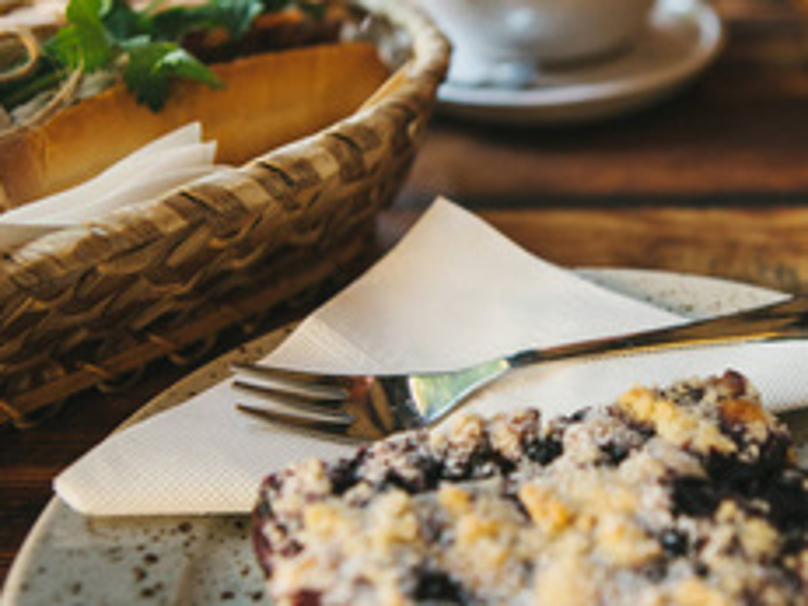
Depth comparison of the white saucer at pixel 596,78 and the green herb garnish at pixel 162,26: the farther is the white saucer.
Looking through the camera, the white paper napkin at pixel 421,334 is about 45 cm away.
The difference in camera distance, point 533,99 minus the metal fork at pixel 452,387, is 15 cm.
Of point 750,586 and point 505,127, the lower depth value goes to point 750,586.
